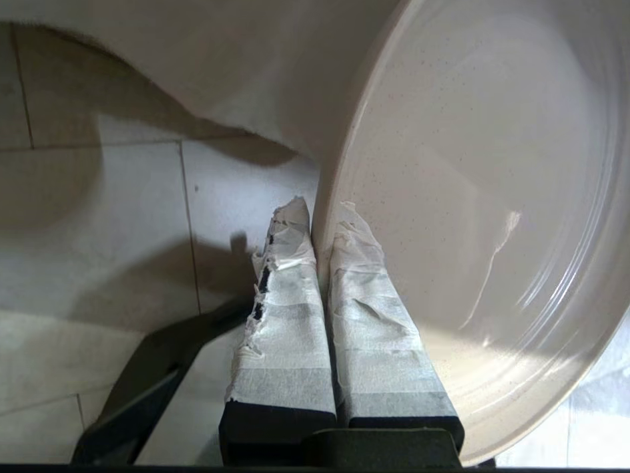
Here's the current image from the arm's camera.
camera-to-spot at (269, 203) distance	671 mm.
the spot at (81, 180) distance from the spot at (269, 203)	269 mm.
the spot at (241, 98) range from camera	342 mm.
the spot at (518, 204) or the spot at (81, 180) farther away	The spot at (81, 180).
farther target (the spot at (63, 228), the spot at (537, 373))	The spot at (63, 228).
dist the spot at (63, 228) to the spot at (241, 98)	345 mm.
